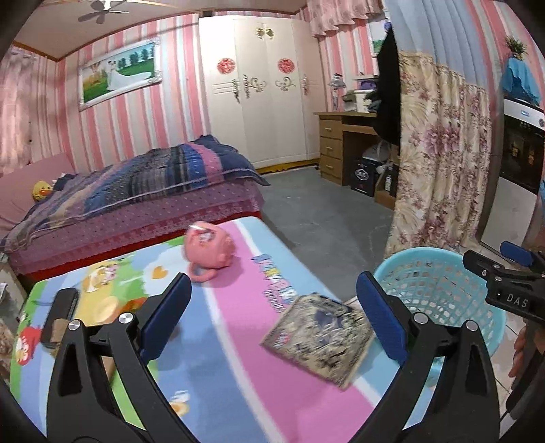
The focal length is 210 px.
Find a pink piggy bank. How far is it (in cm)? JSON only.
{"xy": [209, 247], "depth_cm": 32.4}
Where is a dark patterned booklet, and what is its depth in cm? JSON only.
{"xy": [320, 332], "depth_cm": 20.9}
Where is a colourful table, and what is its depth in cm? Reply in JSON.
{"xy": [232, 368], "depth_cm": 19.5}
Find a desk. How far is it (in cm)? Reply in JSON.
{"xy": [344, 147], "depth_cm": 184.0}
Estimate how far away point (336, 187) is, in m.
2.015
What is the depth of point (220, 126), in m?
2.181
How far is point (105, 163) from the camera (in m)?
2.218
